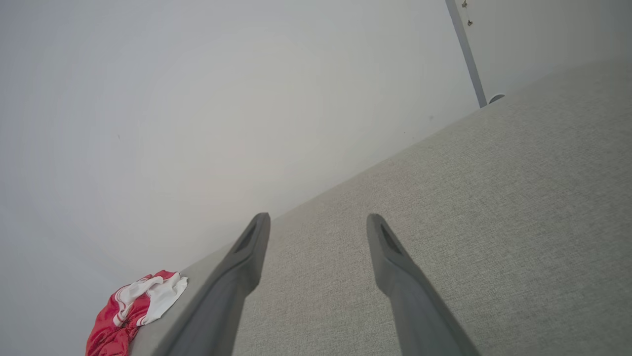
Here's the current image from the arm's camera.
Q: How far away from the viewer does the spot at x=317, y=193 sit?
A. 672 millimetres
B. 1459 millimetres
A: A.
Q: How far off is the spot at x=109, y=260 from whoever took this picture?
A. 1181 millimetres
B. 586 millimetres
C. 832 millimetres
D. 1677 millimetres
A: C.
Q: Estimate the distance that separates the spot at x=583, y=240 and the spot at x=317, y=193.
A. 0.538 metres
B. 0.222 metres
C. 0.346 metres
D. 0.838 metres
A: A.
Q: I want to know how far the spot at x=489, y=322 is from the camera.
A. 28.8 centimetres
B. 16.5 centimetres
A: B.
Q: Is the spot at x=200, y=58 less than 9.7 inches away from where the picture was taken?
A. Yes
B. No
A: B.
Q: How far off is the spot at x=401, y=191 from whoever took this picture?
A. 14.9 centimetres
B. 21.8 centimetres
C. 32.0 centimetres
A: C.
